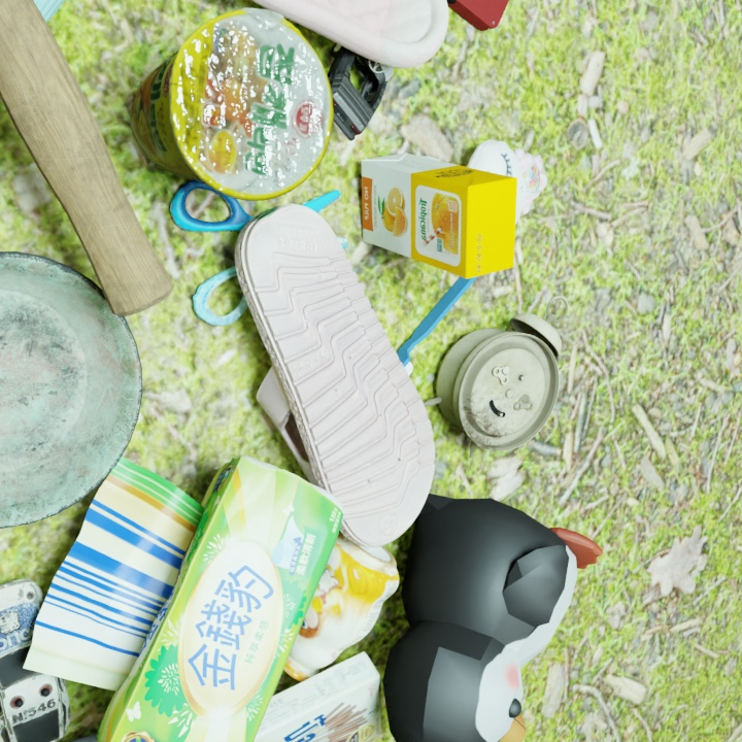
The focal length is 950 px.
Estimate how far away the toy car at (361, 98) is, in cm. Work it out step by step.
Edges: (380, 64), (347, 138)
Actual size parallel to the image plane: about 5.4 cm
Size in the image = sqrt((380 - 347)^2 + (138 - 64)^2) = 81 px
Distance = focal length * actual size / size in the image = 950 * 5.4 / 81 = 63.3 cm
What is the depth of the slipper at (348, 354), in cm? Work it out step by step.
Edges: (255, 219), (409, 529)
Actual size parallel to the image plane: about 23.7 cm
Size in the image = sqrt((409 - 255)^2 + (529 - 219)^2) = 346 px
Distance = focal length * actual size / size in the image = 950 * 23.7 / 346 = 65.1 cm
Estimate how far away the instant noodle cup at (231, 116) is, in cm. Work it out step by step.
Edges: (129, 105), (332, 105)
Actual size parallel to the image plane: about 11.8 cm
Size in the image = 332 - 129 = 203 px
Distance = focal length * actual size / size in the image = 950 * 11.8 / 203 = 55.2 cm
